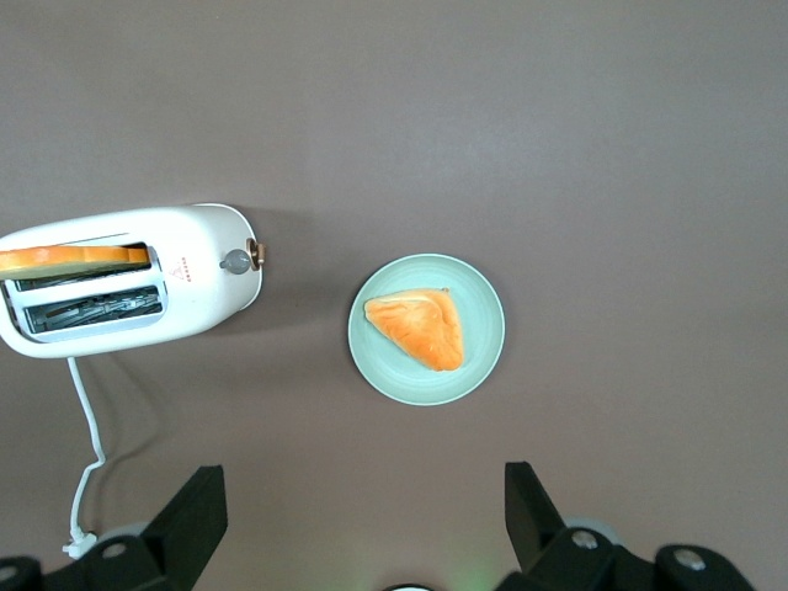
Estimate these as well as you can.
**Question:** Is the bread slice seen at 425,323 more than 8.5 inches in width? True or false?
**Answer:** false

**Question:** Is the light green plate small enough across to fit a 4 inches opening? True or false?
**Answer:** false

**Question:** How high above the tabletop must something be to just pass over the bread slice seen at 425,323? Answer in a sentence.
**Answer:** The top of the bread slice seen at 425,323 is 1.7 inches above the tabletop.

